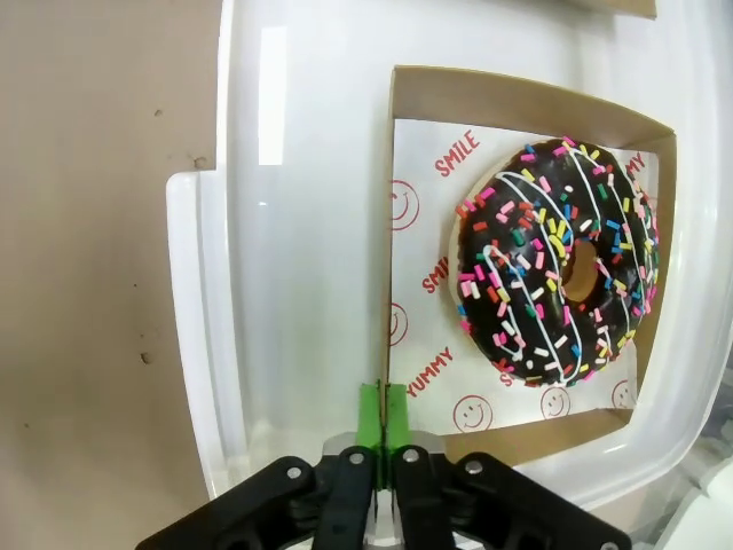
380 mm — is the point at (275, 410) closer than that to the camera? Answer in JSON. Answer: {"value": true}
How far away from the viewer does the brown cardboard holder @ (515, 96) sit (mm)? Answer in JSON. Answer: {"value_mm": 124}
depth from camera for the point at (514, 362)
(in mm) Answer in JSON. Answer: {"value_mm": 133}
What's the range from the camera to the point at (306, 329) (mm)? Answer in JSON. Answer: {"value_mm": 151}
